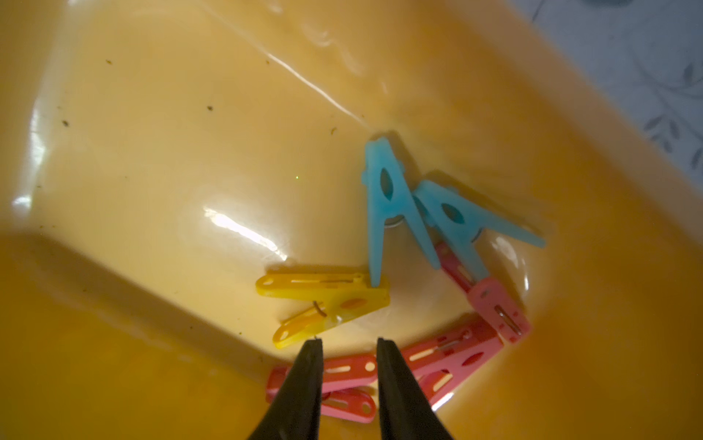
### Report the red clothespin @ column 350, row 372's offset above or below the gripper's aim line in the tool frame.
In the wrist camera image, the vertical offset of the red clothespin @ column 350, row 372 from the gripper's pointing line is 3.1 cm down.

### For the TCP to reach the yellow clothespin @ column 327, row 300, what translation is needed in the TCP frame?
The move that takes the tool tip to the yellow clothespin @ column 327, row 300, in its own frame, is 1.0 cm left, 1.0 cm up and 1.7 cm forward.

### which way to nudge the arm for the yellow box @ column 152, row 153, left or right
The lateral correction needed for the yellow box @ column 152, row 153 is to the left.

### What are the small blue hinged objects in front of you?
Clothespins

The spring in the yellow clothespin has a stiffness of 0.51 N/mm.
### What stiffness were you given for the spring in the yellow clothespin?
The spring's stiffness is 0.51 N/mm.

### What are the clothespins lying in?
A yellow container

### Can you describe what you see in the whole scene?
I'm looking down into a glossy yellow container holding several plastic clothespins in blue, yellow and red. Two dark gripper fingertips reach in from the bottom of the view. A pale surface with a leafy pattern shows outside the container at the upper right.

